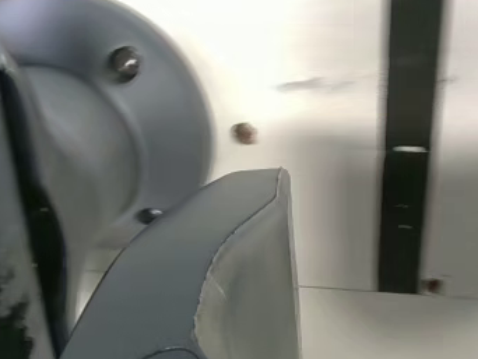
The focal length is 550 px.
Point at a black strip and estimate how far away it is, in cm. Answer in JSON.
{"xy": [418, 84], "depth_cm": 19.1}
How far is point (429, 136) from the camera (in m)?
0.20
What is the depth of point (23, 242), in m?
0.14
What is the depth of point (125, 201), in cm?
20.2
